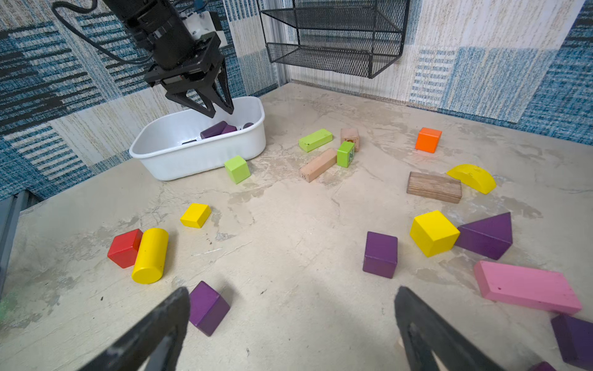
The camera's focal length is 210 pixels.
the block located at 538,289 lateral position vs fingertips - Right by 21 cm.
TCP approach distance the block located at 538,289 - 6 cm.
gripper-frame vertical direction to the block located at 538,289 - Down.
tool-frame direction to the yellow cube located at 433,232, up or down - Down.
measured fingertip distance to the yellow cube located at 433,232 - 18 cm.
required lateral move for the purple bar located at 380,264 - Right.
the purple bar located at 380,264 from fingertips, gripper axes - Right by 8 cm, down by 7 cm and forward by 9 cm.
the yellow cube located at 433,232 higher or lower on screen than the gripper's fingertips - Higher.
